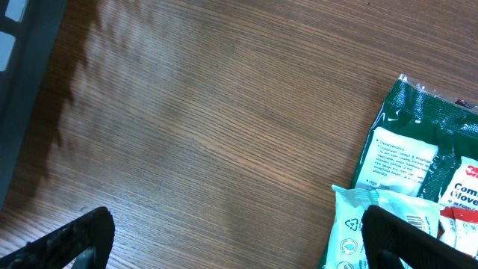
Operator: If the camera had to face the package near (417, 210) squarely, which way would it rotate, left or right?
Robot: right
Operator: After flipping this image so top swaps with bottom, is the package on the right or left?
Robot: right
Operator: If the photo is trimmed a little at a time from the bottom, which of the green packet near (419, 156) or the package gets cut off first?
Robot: the package
